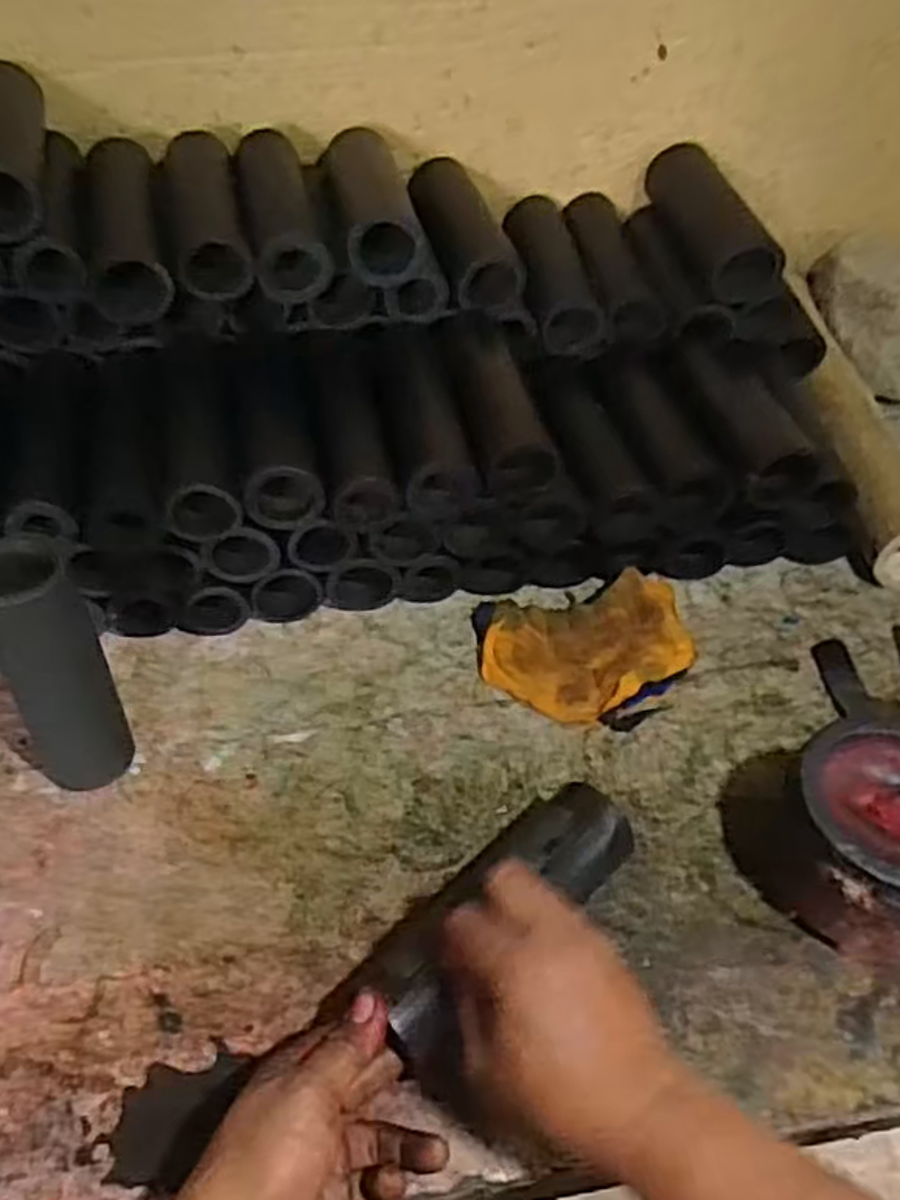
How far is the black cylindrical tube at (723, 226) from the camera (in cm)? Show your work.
Edge pixels: (658, 153), (765, 300)
True size: about 16.0 cm
Size in pixels = sqrt((765 - 658)^2 + (300 - 153)^2) = 182 px
Focal length: about 940 px
Distance = focal length * true size / size in pixels = 940 * 16.0 / 182 = 82.6 cm
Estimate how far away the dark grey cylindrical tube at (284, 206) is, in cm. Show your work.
Edge pixels: (265, 129), (300, 305)
True size: about 13.8 cm
Size in pixels = sqrt((300 - 265)^2 + (305 - 129)^2) = 179 px
Distance = focal length * true size / size in pixels = 940 * 13.8 / 179 = 72.5 cm
